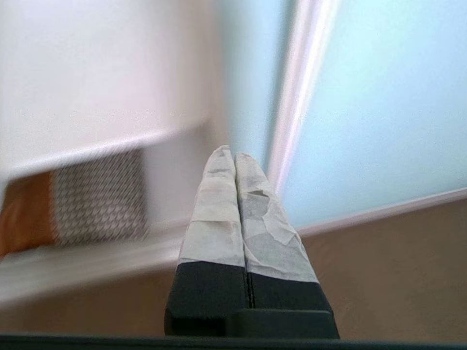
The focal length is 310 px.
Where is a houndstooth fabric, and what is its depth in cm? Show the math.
Pixel: (98, 186)
Edges: (52, 203), (144, 193)
Size in the image = sqrt((144 - 52)^2 + (203 - 193)^2) = 93 px
True size ≈ 23.9 cm
Depth = focal length * true size / size in the image = 310 * 23.9 / 93 = 79.7 cm
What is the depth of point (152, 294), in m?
0.896
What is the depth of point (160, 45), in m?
0.573
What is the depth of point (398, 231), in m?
0.904
